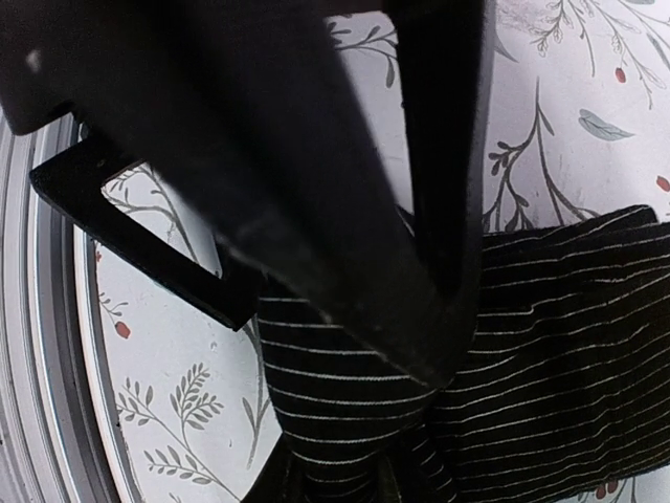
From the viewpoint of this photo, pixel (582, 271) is 90 millimetres away.
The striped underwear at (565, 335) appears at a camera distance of 87 millimetres.
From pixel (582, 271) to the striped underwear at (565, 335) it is 20 millimetres.
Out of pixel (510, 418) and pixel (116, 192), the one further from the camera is pixel (116, 192).
